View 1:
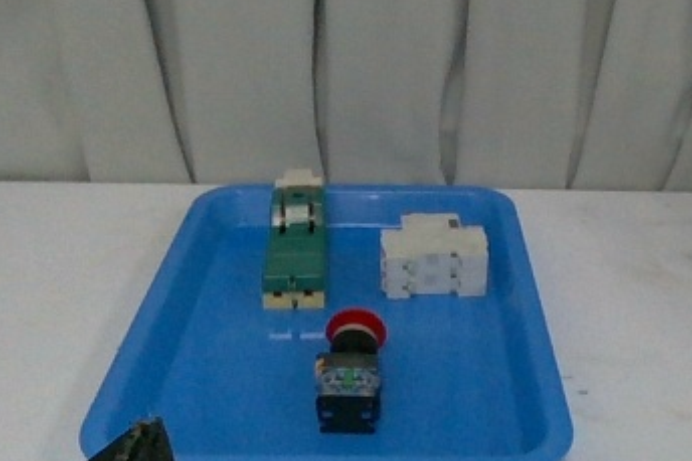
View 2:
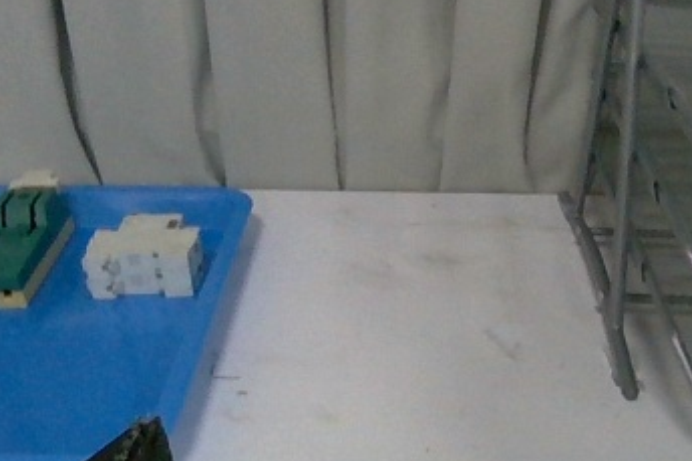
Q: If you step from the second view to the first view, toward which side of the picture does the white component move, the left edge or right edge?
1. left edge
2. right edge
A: 2
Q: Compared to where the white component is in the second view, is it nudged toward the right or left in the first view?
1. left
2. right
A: 2
